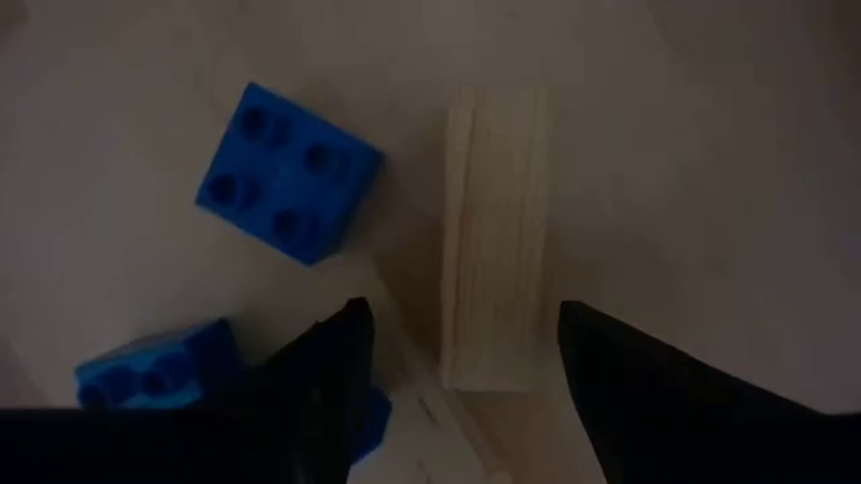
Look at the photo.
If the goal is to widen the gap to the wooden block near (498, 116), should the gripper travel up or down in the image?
down
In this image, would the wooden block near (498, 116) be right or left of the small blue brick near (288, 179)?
right
